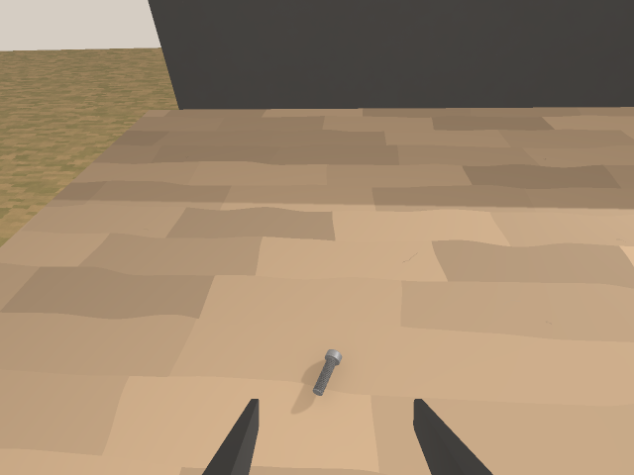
Prompt: Does the surface at (476, 460) fall at a range of less than 300 millimeters from the camera?
Response: yes

Prompt: How far into the scene is the bolt seen at (327, 370), counting from the camera (millimetres)?
Response: ~205 millimeters

Prompt: Can you tell if the surface at (540, 86) is closer to the camera than the surface at (582, 363)?
Response: no

Prompt: Is it the surface at (591, 355) or the surface at (541, 104) that's closer to the camera?
Response: the surface at (591, 355)

Prompt: which is deeper the surface at (538, 114) or the surface at (50, 446)
Response: the surface at (538, 114)

Prompt: Estimate the real-world distance between the surface at (476, 460) and the bolt seen at (327, 370). Use millimetres.
Response: ~103 millimeters

